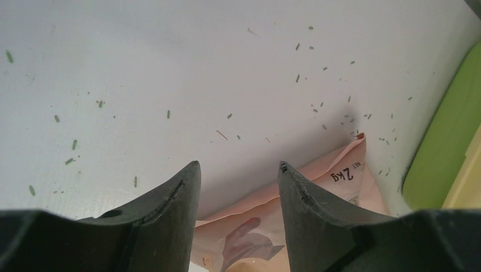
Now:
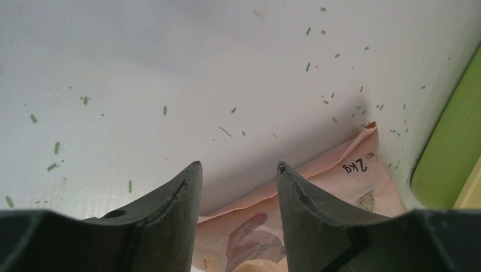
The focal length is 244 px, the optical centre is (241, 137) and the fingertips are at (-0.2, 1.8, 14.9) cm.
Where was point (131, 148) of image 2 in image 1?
[137, 147]
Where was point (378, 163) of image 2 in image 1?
[364, 172]
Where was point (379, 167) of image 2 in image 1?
[365, 175]
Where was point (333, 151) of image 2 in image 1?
[324, 158]
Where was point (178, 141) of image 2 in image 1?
[179, 142]
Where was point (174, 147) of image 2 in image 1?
[175, 147]
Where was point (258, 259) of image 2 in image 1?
[251, 257]
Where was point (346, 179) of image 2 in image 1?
[333, 187]
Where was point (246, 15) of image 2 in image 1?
[241, 32]
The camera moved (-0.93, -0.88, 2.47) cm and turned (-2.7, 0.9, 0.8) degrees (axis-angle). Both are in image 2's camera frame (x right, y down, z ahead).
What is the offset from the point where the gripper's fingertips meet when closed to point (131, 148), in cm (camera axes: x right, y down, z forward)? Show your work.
Match in image 1: (137, 147)
Lens distortion: small
Without the rotation = (137, 147) rotated by (2.7, -0.9, -0.8) degrees = (133, 137)
Disparity in y = 137 - 148 = -11 px
Pixels from centre = 137 - 137 = 0 px
Depth = (focal length × move down - pixels from centre × move ahead) / disparity = (244 × (-0.88) - 0 × 2.47) / (-11) = (-214.72 - 0) / (-11) = -214.72 / (-11) = 19.5 cm
Right of the camera = (x - centre x) × depth / focal length = (131 - 241) × 19.5 / 244 = -8.8 cm
Down from the camera = (y - centre y) × depth / focal length = (148 - 137) × 19.5 / 244 = 0.9 cm
From the fingertips = (right, down, depth) - fingertips = (-8.8, 0.9, 19.5) - (-0.2, 1.8, 14.9) = (-8.6, -0.9, 4.6) cm
Would closing now pinch that exact spot? no
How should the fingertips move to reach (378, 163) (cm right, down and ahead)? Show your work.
Match in image 1: (364, 172)
Lens distortion: small
Without the rotation = (364, 172) rotated by (2.7, -0.9, -0.8) degrees = (359, 158)
Disparity in x = 359 - 378 = -19 px
Pixels from centre = 359 - 241 = 118 px
Depth = (focal length × move right - pixels from centre × move ahead) / disparity = (244 × (-0.93) - 118 × 2.47) / (-19) = (-226.92 - 291.46) / (-19) = -518.38 / (-19) = 27.3 cm
Right of the camera = (x - centre x) × depth / focal length = (378 - 241) × 27.3 / 244 = 15.3 cm
Down from the camera = (y - centre y) × depth / focal length = (163 - 137) × 27.3 / 244 = 2.9 cm
From the fingertips = (right, down, depth) - fingertips = (15.3, 2.9, 27.3) - (-0.2, 1.8, 14.9) = (15.5, 1.1, 12.4) cm
Would closing now pinch that exact spot? no
